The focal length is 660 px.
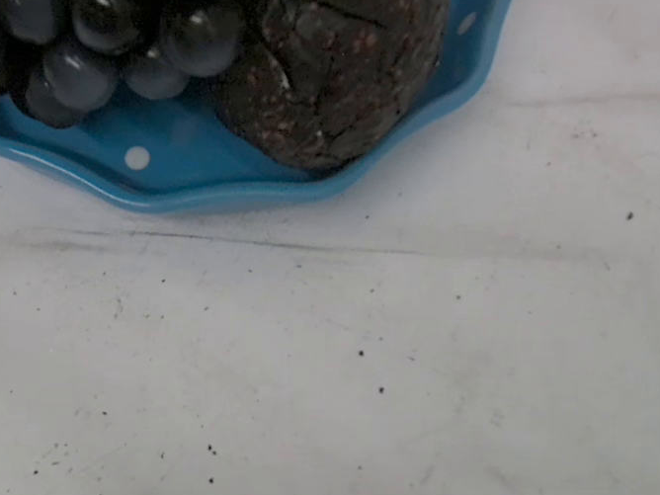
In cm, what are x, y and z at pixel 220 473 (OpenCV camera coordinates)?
(-2.9, 5.6, 16.9)

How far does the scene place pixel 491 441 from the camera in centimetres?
18.8

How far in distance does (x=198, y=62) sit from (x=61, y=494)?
10.6 centimetres

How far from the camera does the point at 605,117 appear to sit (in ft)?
0.781

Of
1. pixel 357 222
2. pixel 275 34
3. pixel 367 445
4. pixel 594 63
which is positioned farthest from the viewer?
pixel 594 63

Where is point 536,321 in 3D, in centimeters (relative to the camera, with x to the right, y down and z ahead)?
(5.6, 2.1, 20.5)

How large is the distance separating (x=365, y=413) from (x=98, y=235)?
0.090 m

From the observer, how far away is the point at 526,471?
18.6 centimetres

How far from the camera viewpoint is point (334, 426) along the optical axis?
0.593ft

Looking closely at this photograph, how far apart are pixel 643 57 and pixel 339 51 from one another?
0.439 feet

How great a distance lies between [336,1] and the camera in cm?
15.6

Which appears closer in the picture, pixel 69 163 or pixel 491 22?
pixel 69 163

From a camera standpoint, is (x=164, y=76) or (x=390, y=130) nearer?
(x=164, y=76)

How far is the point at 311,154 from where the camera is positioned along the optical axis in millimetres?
168

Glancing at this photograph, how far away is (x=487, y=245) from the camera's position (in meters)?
0.212

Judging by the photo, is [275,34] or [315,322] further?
[315,322]

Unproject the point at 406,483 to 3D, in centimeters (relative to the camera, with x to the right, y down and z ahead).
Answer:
(1.9, 5.9, 17.8)

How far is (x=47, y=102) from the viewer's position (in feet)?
0.547

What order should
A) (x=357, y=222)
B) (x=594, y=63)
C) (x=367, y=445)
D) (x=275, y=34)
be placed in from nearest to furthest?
1. (x=275, y=34)
2. (x=367, y=445)
3. (x=357, y=222)
4. (x=594, y=63)

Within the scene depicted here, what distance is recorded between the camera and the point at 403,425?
0.606 ft

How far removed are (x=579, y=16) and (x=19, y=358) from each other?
8.12 inches

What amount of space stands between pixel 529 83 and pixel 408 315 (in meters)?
0.086

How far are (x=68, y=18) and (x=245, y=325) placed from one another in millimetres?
86
